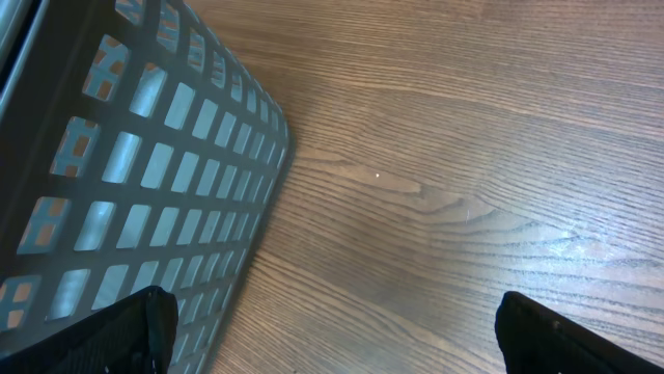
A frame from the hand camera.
**Question:** How much more remote from the camera is the spot at (621, 291) than the grey plastic lattice basket at (157, 156)?
**Answer:** 73 mm

**Question:** Determine whether the spot at (313, 41) is positioned at a distance of less than 500 mm from the camera. Answer yes or no.
**Answer:** yes

**Question:** i need the depth for the spot at (446, 219)
**Answer:** 311 mm

**Question:** How much distance separates the camera from the spot at (252, 310)?
**Answer:** 363 mm

**Question:** What's the depth to the spot at (68, 184)?
**Answer:** 147 mm

